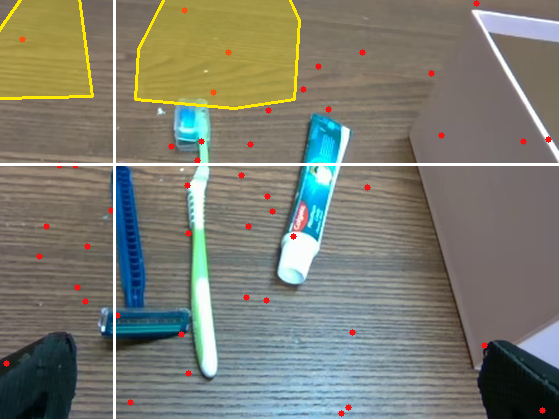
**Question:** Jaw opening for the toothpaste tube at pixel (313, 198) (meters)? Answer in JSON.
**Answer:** {"value_m": 0.021}

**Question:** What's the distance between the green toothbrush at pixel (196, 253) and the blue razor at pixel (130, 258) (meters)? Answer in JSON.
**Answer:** {"value_m": 0.035}

